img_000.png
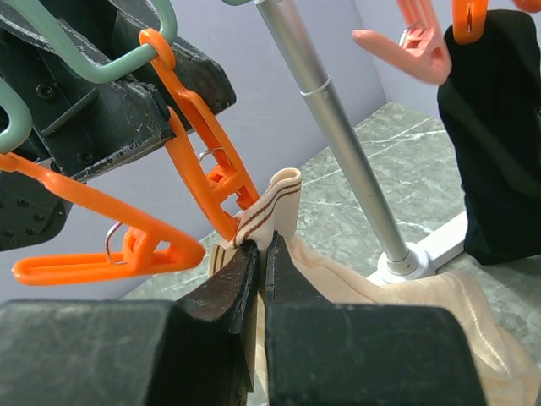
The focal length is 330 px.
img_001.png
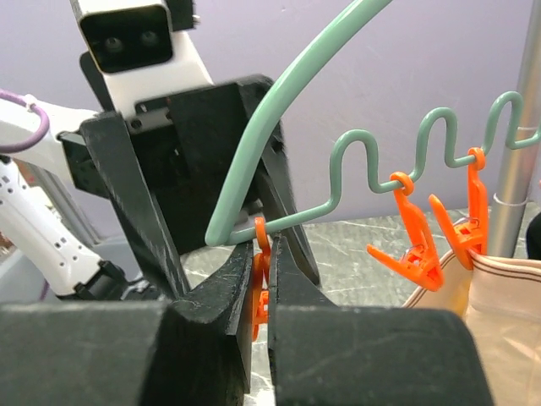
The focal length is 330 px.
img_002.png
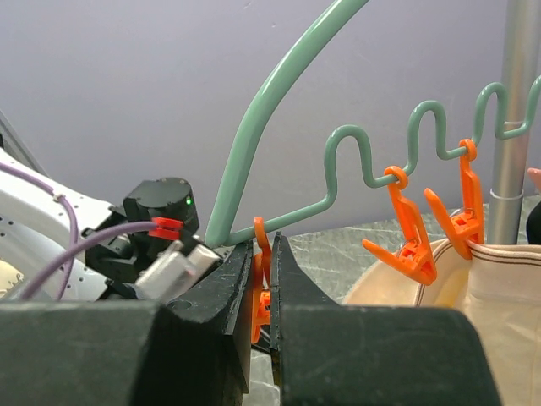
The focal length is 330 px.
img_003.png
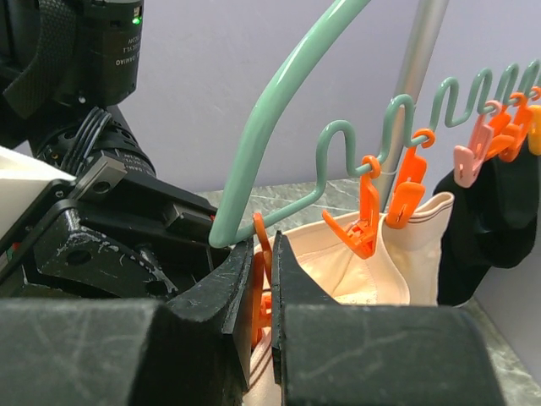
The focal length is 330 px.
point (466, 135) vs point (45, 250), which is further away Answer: point (466, 135)
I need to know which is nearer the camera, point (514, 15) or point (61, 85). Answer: point (61, 85)
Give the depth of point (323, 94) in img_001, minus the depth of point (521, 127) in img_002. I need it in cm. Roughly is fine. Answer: 35 cm
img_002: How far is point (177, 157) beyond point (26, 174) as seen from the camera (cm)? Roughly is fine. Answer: about 32 cm
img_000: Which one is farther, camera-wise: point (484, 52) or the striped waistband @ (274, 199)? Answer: point (484, 52)
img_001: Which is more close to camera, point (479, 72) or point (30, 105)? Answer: point (30, 105)
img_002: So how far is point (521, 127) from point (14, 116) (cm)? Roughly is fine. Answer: about 86 cm
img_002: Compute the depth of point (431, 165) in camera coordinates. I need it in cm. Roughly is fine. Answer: about 64 cm
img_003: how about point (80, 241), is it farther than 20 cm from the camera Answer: no
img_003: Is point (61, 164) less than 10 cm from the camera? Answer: no
